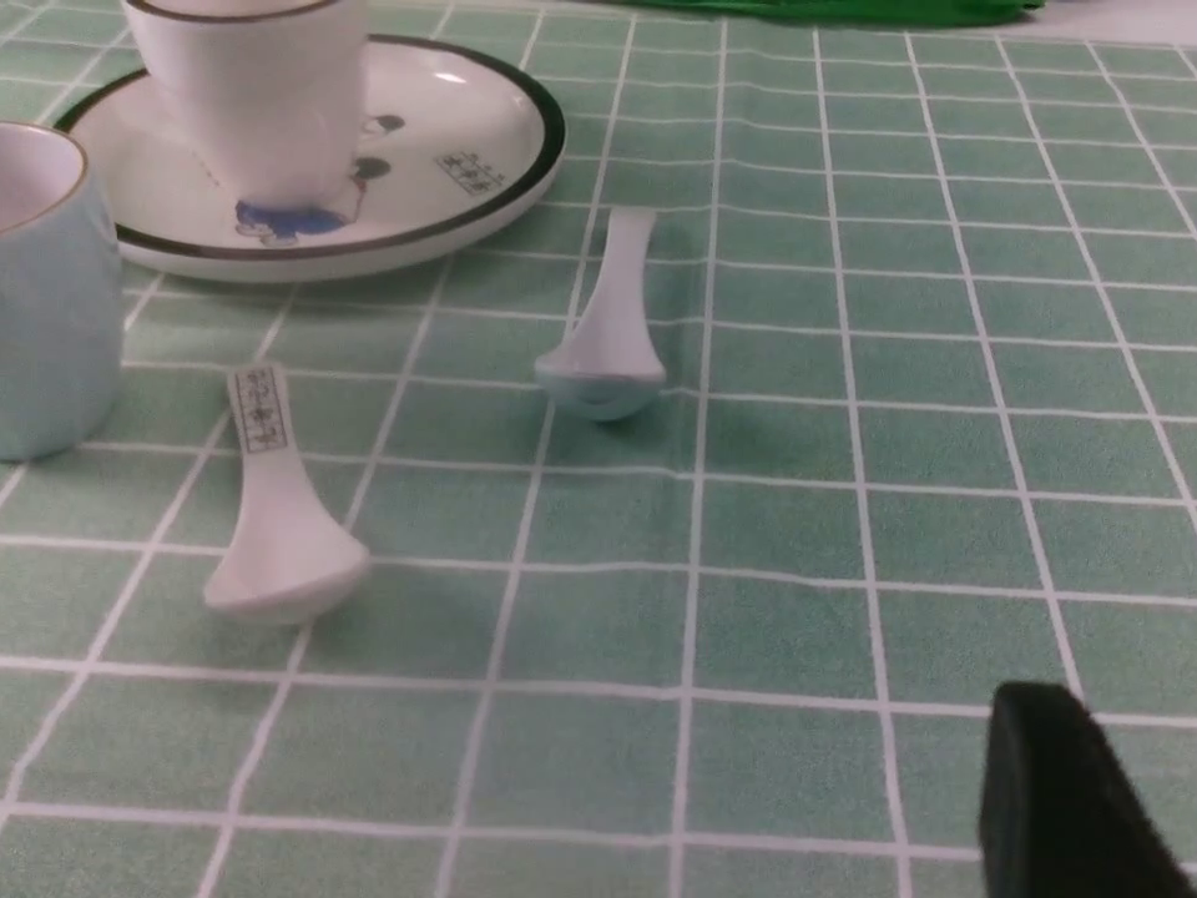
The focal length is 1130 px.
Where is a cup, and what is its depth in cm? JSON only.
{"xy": [6, 288], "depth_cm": 28.4}
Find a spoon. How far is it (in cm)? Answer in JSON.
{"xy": [605, 326], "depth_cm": 37.2}
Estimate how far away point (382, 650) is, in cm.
28.5
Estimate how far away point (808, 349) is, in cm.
39.0
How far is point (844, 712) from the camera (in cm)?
27.8
